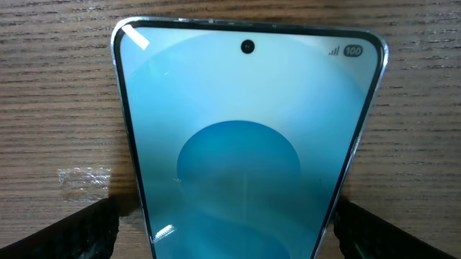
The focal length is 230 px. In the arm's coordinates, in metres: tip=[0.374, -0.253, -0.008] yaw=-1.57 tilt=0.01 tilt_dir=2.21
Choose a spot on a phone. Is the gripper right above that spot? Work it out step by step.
Phone: at (247, 93)
Where the gripper would land: (228, 212)
Error right in the image ≈ 0.005 m
Error up in the image ≈ 0.052 m
Image right, in the arm's axes = (cos(yaw), sin(yaw)) = (cos(-1.57), sin(-1.57)) = (0.001, -1.000)
Image up, in the arm's axes = (-sin(yaw), cos(yaw)) = (1.000, 0.001)
Move = error right * image right + error up * image up = 0.005 * (0.001, -1.000) + 0.052 * (1.000, 0.001) = (0.052, -0.005) m
New position = tip + move = (0.374, -0.253) + (0.052, -0.005) = (0.426, -0.258) m
Distance to move = sqrt(0.052^2 + (-0.005)^2) = 0.052 m
Lined up (within 0.02 m)? 0.052 >= 0.02, so no
